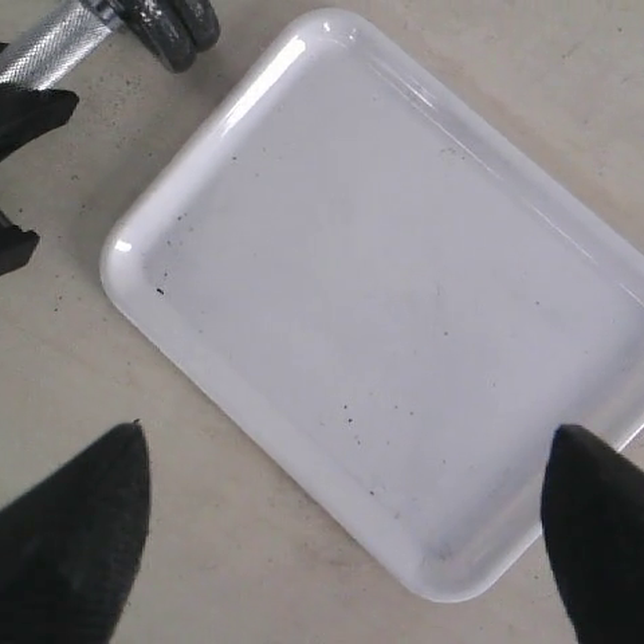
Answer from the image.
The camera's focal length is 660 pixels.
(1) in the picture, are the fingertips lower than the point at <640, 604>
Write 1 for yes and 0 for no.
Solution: 0.
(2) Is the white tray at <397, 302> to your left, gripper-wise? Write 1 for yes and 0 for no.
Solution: 0
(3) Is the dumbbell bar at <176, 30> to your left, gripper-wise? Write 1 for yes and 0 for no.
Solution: 1
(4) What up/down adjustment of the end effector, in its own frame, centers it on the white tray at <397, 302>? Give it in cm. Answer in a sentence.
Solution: You'd move 4.8 cm down.
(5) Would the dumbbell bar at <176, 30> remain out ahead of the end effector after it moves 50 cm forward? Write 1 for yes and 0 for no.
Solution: 0
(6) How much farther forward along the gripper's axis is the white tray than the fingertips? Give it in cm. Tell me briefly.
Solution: Roughly 21.0 cm.
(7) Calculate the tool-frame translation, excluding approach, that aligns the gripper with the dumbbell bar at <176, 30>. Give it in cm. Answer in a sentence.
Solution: Go 7.3 cm left and 7.8 cm up.
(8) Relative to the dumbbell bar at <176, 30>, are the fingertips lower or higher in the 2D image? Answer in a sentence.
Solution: In the 2D image, the fingertips appear lower than the dumbbell bar at <176, 30>.
